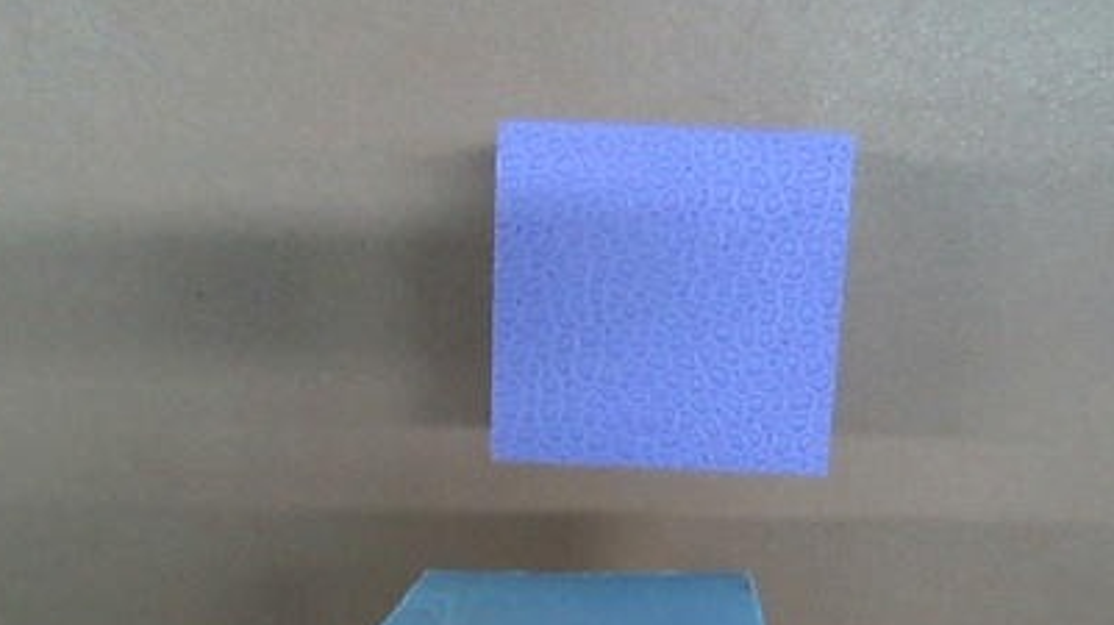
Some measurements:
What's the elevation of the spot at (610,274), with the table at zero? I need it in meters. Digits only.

0.059

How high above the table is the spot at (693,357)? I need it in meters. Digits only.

0.060

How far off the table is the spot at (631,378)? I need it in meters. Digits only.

0.060

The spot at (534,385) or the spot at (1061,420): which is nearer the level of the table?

spot at (1061,420)

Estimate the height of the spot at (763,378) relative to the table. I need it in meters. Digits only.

0.060

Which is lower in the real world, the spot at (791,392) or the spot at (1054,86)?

spot at (1054,86)

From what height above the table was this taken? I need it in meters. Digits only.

0.237

